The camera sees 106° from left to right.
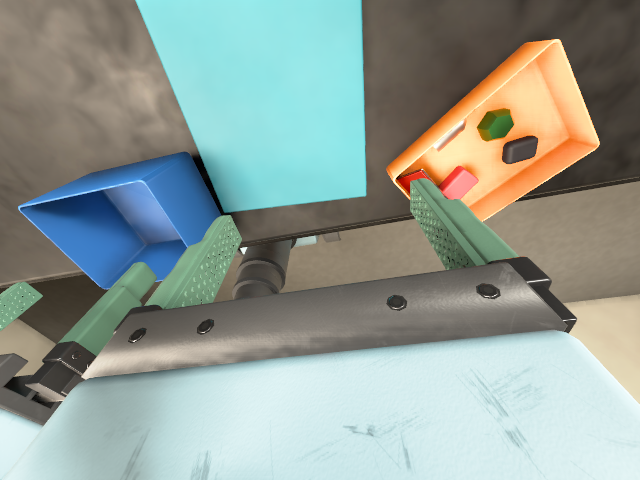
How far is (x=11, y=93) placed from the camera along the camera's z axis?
366mm

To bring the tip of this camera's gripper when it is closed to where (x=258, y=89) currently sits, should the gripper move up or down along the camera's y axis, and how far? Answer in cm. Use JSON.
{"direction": "up", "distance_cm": 20.3}

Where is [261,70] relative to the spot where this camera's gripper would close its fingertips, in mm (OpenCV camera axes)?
(-82, -221, 188)

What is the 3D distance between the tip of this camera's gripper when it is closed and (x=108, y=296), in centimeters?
15.9

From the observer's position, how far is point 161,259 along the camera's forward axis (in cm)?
46.8

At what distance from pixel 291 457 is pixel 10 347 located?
124.92 inches

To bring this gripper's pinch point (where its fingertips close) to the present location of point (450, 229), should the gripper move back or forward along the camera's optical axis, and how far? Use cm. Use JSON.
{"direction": "back", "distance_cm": 5.5}

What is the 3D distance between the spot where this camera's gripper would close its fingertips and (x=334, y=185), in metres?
0.300

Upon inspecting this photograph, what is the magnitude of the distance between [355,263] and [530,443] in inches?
61.99

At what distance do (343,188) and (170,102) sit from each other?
0.305m

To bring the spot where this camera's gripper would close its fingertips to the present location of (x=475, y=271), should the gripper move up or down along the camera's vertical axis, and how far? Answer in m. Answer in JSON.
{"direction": "down", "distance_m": 0.025}

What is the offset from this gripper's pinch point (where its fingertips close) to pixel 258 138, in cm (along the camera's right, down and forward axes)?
(-10.0, -14.8, 24.1)

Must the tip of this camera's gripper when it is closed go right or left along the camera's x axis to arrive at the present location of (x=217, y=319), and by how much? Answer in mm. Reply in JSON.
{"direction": "left", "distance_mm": 28}

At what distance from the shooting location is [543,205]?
133.0 cm

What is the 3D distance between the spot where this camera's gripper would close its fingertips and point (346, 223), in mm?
349

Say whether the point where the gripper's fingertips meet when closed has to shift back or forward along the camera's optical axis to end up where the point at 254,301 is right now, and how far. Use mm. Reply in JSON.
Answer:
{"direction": "back", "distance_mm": 83}

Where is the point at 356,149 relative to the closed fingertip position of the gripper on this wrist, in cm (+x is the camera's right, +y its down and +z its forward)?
(6.1, -13.3, 25.0)

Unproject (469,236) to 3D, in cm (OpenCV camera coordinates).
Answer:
(5.5, -0.1, 9.0)

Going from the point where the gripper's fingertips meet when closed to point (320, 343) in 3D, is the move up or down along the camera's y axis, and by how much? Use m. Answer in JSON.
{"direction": "down", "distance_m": 0.041}

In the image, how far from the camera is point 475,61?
13.31 inches
